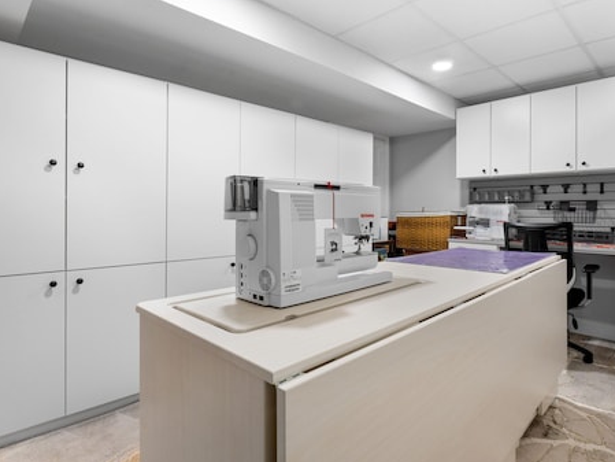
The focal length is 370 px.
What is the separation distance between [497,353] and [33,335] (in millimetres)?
2306

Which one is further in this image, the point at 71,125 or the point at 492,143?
the point at 492,143

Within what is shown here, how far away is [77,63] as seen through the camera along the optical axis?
221 cm

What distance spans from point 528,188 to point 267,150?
2.77 meters

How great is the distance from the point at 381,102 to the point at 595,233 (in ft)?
7.90

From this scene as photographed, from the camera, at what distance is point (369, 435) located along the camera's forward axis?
846 mm

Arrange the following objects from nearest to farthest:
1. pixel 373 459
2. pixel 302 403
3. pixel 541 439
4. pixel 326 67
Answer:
pixel 302 403
pixel 373 459
pixel 541 439
pixel 326 67

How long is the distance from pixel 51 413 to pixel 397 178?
425 cm

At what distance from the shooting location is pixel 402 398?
93 centimetres

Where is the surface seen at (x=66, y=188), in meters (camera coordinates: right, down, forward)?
(-1.33, -0.24, 2.22)

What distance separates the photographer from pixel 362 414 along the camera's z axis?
83 centimetres

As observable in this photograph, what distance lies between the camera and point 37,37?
8.12 ft

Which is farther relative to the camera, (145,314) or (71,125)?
(71,125)

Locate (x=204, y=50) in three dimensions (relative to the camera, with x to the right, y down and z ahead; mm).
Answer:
(-675, -1220, 2529)

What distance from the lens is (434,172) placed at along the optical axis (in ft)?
15.2

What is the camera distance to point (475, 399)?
1214 mm

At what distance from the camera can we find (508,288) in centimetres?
148

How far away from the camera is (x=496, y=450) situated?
137 cm

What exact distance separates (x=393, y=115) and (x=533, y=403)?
3086 mm

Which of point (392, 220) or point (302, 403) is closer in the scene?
point (302, 403)

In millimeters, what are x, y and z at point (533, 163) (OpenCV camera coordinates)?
(2222, -660, 3399)

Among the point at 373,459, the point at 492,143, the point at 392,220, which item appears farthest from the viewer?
the point at 392,220

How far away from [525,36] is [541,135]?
1.15 metres
